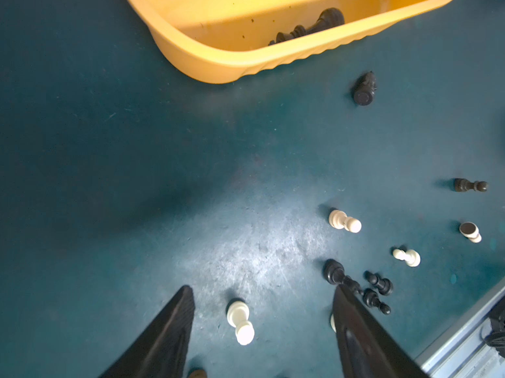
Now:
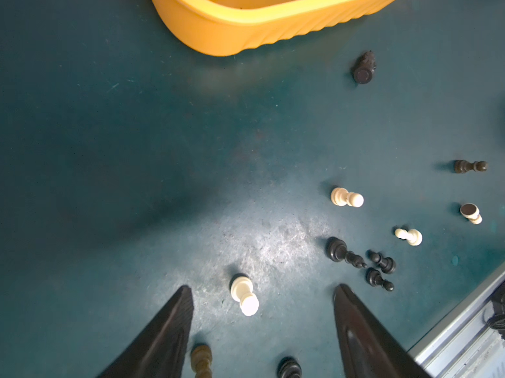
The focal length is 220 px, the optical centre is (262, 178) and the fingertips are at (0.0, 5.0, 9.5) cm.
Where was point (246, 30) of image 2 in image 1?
[240, 68]
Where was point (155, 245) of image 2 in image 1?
[151, 272]
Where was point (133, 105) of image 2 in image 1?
[130, 134]
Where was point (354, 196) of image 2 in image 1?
[352, 221]
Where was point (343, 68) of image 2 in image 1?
[343, 89]
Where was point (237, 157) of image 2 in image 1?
[235, 182]
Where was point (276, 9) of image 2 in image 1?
[273, 50]
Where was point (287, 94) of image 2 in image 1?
[286, 118]
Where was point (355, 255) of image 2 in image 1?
[352, 281]
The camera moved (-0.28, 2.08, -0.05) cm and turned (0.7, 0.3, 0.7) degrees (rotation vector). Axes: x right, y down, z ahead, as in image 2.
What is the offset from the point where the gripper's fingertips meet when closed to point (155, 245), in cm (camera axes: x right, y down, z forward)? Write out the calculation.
In image 1: (151, 272)
Lens distortion: small
With the camera's turn undone = (151, 272) rotated by (-0.7, -0.3, -0.7) degrees = (150, 277)
Shift in y = 277 - 245 = 32 px
Pixels from centre = 277 - 178 = 99 px
Depth = (focal length * move down - pixels from centre * move ahead) / shift = (220 * 2.08 - 99 * (-0.05)) / 32 = (457.6 - (-4.95)) / 32 = 462.55 / 32 = 14.5 cm
Right of the camera ~ -7.1 cm
Down from the camera ~ 4.1 cm
From the fingertips = (right, down, depth) - fingertips = (-7.1, 4.1, 14.5) - (0.0, 5.0, 9.5) = (-7.1, -0.9, 5.0) cm
Is that point where the fingertips would close? no
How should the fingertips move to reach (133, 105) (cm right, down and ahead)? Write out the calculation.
In image 1: (130, 134)
Lens distortion: small
With the camera's turn undone = (130, 134) rotated by (-0.7, -0.3, -0.7) degrees = (128, 138)
Shift in y = 138 - 105 = 33 px
Pixels from centre = 138 - 178 = -40 px
Depth = (focal length * move down - pixels from centre * move ahead) / shift = (220 * 2.08 - (-40) * (-0.05)) / 33 = (457.6 - 2) / 33 = 455.6 / 33 = 13.8 cm
Right of the camera ~ -8.1 cm
Down from the camera ~ -4.3 cm
From the fingertips = (right, down, depth) - fingertips = (-8.1, -4.3, 13.8) - (0.0, 5.0, 9.5) = (-8.1, -9.3, 4.3) cm
Is that point where the fingertips would close? no
